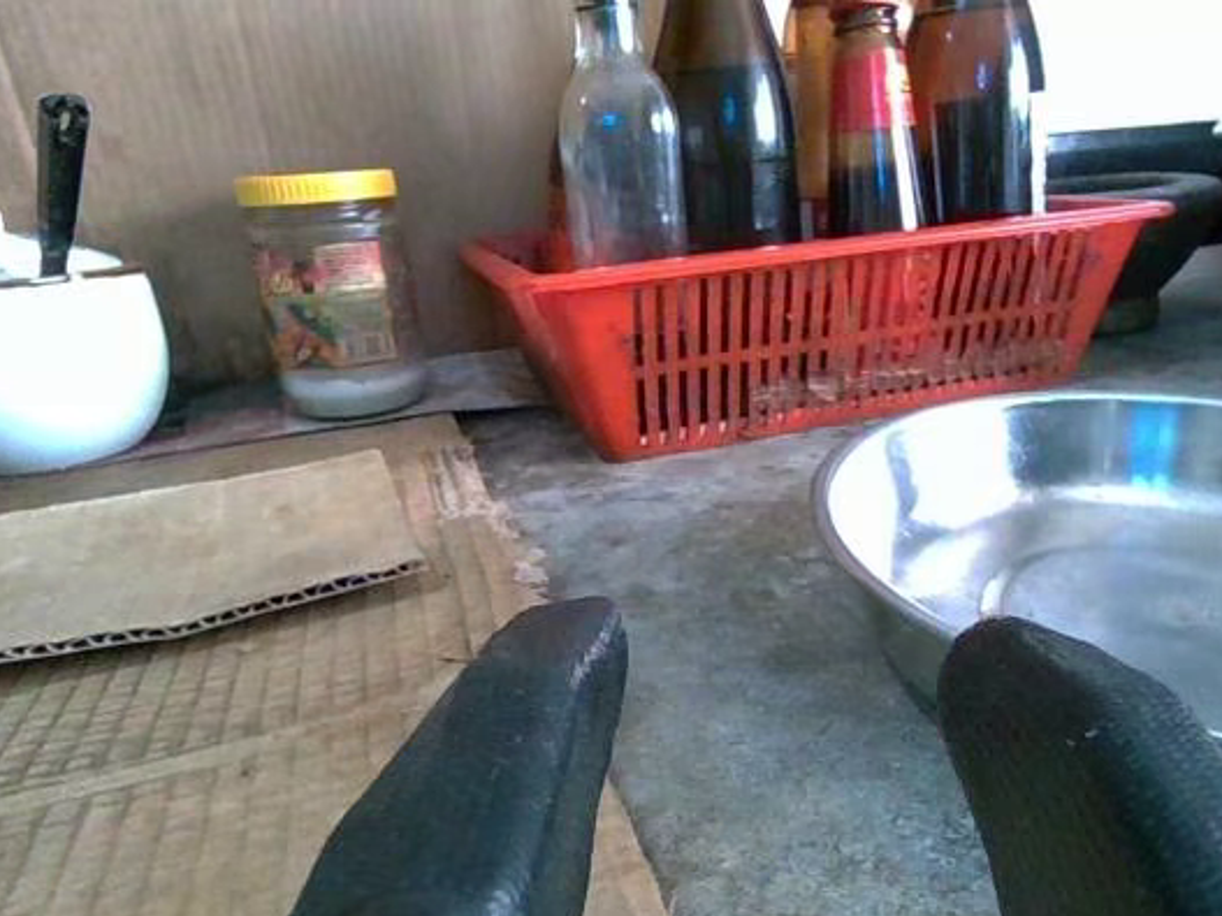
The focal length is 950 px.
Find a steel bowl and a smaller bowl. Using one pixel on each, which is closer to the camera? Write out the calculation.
Steel bowl: pixel (1174, 532), depth ≈ 27.9 cm
Smaller bowl: pixel (68, 349), depth ≈ 41.9 cm
Compare the depths: 27.9 < 41.9
Answer: steel bowl
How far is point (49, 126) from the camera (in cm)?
35.3
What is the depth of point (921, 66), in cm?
44.7
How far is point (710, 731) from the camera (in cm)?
22.1
